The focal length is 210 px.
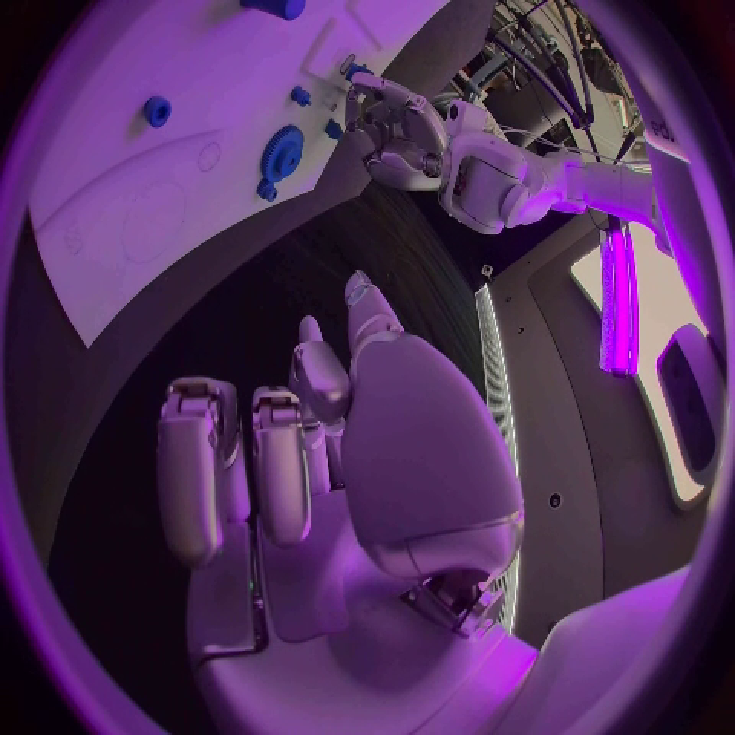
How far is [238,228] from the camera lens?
24.2 cm

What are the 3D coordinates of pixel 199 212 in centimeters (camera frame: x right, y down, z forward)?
(-15.8, -12.2, 14.3)

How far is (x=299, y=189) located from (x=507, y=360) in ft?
6.852

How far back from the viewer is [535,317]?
1.641 meters

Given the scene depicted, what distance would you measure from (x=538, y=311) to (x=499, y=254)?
945 mm

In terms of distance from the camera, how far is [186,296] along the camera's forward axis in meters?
0.216

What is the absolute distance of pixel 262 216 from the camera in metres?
0.281

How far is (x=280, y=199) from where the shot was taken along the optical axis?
27.2 centimetres

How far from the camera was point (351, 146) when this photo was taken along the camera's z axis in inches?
12.94

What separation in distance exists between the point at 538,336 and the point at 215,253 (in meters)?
2.289

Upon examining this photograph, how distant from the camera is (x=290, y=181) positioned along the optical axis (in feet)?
0.833

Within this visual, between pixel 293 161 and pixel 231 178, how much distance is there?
78 mm

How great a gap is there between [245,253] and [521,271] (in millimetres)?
2962

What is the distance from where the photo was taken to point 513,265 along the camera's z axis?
2.222 m

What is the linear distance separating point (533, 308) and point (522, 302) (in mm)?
178

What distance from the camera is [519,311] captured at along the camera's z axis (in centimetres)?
183.5

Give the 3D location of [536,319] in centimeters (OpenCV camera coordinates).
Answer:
(176.5, -39.0, 161.2)

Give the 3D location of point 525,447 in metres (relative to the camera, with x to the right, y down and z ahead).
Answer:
(1.223, 0.478, 1.200)
